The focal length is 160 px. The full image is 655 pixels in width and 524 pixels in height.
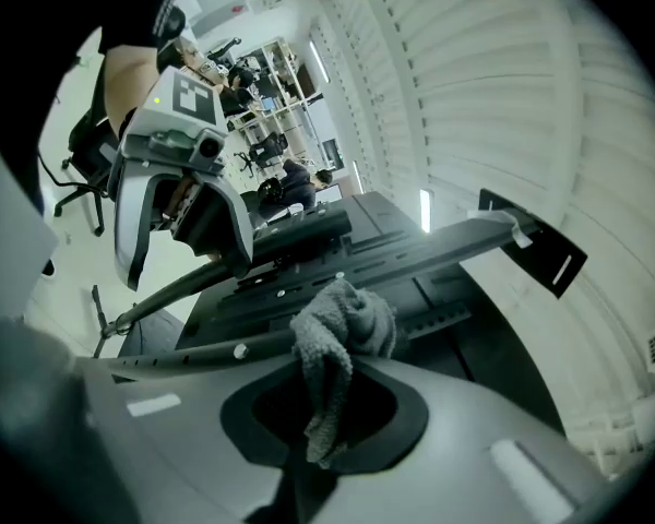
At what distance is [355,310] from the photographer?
0.10m

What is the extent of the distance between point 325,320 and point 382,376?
0.143ft

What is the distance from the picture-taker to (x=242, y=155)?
3.31 metres

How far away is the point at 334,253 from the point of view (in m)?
0.27

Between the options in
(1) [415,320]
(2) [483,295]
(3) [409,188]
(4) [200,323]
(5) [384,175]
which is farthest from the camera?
(5) [384,175]

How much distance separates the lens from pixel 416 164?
6.214ft

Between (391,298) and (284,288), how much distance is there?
7.12 inches

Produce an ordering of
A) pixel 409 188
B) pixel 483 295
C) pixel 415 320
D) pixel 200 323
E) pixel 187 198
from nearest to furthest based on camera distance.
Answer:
pixel 187 198 → pixel 415 320 → pixel 483 295 → pixel 200 323 → pixel 409 188

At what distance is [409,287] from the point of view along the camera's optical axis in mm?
278

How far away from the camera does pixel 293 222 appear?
0.29 metres

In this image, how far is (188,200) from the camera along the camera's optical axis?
0.452 feet

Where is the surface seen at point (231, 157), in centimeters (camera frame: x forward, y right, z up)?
(289.9, -201.8, 221.5)

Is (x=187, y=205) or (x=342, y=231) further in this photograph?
(x=342, y=231)

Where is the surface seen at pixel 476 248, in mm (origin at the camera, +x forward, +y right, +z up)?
(170, 193, 19)

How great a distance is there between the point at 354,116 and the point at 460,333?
5.16 m

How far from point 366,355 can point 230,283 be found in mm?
444

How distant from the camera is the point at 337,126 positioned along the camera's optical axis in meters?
3.80

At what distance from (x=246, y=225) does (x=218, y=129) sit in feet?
0.32

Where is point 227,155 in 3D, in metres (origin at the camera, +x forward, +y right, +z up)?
(2.744, -2.027, 2.173)

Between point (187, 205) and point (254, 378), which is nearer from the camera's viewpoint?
point (254, 378)

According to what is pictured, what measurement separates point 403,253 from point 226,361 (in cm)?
23.5

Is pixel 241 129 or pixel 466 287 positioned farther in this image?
pixel 241 129

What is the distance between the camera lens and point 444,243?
7.63 inches
